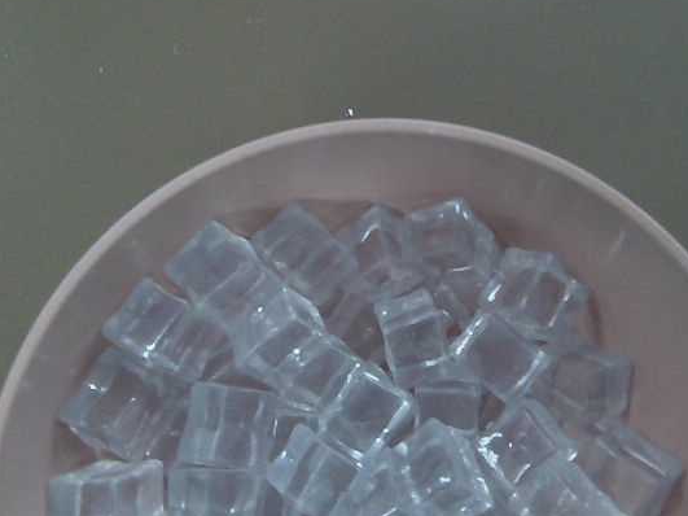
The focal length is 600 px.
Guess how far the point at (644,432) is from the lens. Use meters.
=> Approximately 0.187m.
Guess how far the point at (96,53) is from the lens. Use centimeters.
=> It's roughly 26.3cm from the lens.
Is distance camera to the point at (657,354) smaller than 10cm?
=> no
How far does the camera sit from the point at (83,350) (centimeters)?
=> I'd say 17.1cm.
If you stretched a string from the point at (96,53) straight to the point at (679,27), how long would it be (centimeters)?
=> About 25.0cm, straight-line.
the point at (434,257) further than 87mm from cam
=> yes
